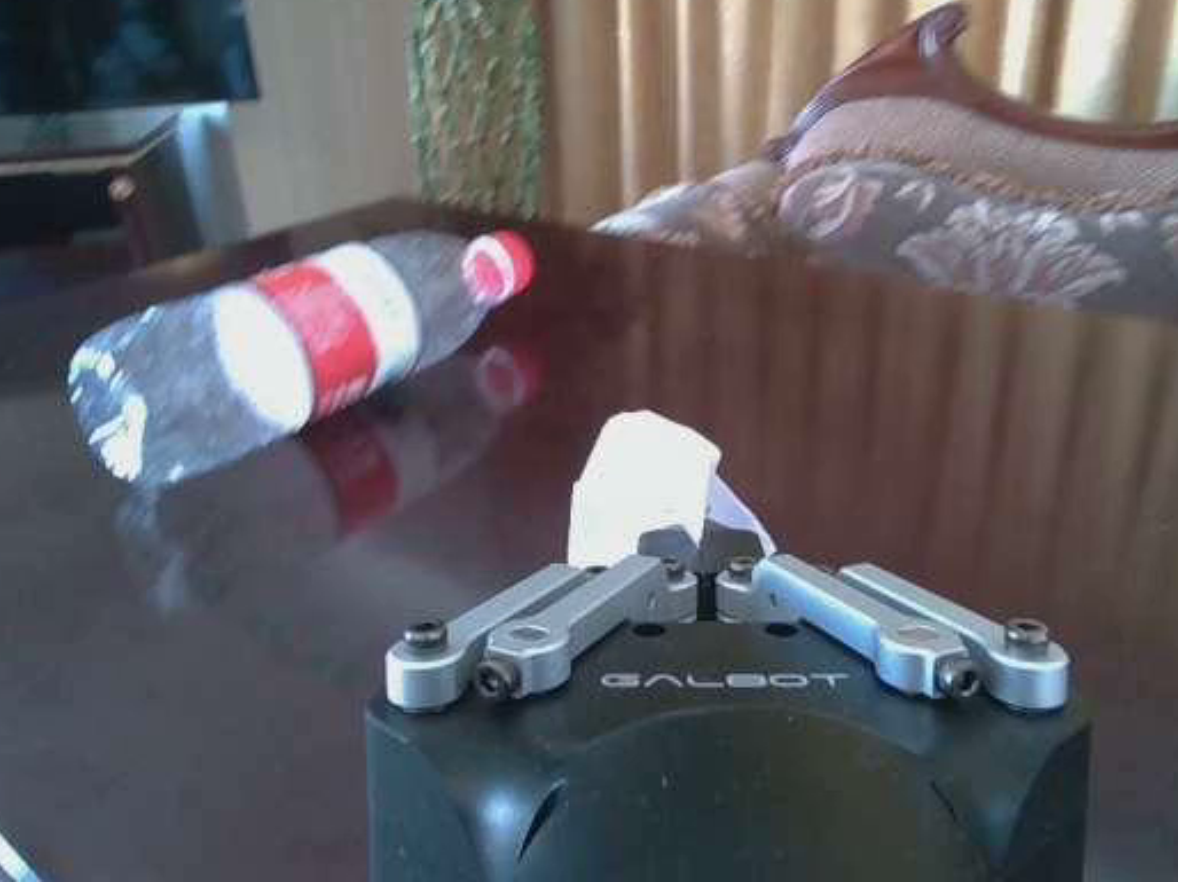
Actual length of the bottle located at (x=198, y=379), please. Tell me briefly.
The object referred to as the bottle located at (x=198, y=379) is roughly 208 millimeters long.
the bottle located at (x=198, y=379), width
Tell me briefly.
The bottle located at (x=198, y=379) is roughly 61 millimeters across.
